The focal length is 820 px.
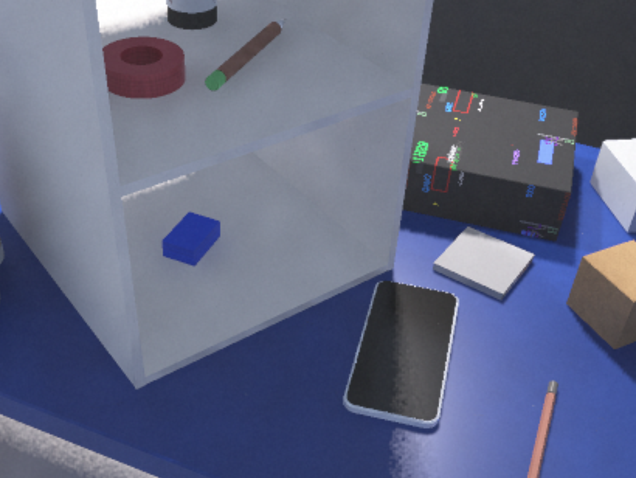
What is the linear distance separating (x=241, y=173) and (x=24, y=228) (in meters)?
0.23

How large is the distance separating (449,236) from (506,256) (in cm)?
6.3

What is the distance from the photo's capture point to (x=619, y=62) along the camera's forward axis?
1.08m

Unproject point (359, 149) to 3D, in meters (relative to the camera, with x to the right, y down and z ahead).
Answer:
(0.037, -0.080, 0.744)

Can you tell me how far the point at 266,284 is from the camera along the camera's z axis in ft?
2.42

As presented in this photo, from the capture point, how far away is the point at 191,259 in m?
0.75

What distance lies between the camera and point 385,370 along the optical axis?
0.66 m

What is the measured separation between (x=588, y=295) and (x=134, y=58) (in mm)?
431

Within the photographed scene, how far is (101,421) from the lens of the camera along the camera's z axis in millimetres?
617

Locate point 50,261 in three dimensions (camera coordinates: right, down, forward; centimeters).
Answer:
(-23.6, 2.0, 72.6)

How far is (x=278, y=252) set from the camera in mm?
775

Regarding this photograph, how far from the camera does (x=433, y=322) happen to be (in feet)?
2.33

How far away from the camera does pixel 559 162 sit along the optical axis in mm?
827

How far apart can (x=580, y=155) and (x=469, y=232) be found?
22.5 cm

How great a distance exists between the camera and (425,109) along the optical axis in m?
0.90

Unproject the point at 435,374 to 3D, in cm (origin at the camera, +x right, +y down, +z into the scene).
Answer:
(9.5, 11.0, 66.2)
